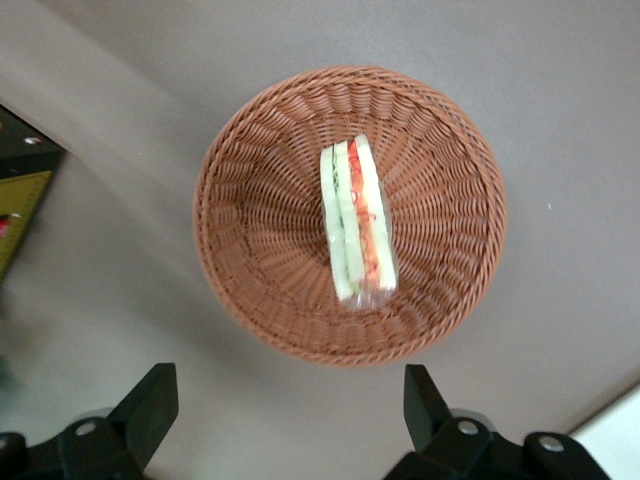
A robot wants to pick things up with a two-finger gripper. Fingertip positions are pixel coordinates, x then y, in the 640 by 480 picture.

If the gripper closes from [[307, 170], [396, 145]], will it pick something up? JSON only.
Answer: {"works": false, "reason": "off_balance"}

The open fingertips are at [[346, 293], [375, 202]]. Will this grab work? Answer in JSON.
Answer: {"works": false, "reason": "slips"}

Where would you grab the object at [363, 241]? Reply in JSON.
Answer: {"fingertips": [[313, 264], [409, 234]]}

